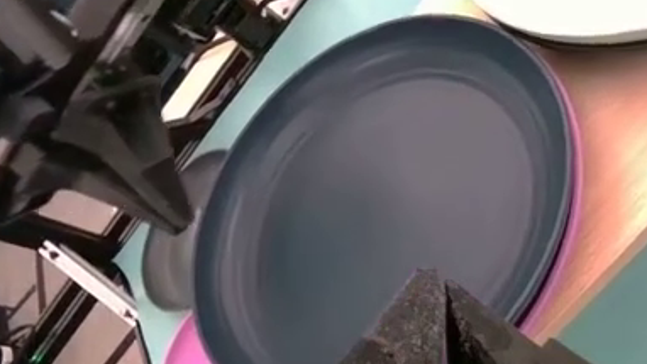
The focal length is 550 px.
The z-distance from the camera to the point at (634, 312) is 31 centimeters.
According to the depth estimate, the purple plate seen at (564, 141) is 20 centimeters from the camera.
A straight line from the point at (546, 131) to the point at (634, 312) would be 17 centimeters long.
